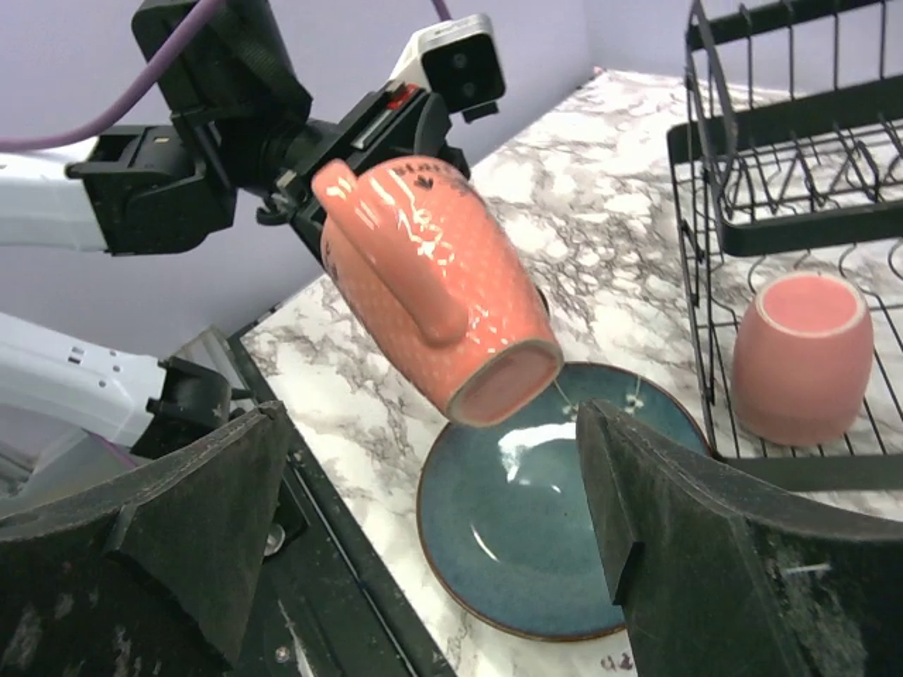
Prompt: Please provide the x, y, z coordinates, in centimetres, of the mug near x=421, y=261 in a frame centered at the closed fingertips of the gripper and aligned with the camera (x right, y up, z backward).
Response: [-0.5, 4.4, -1.6]

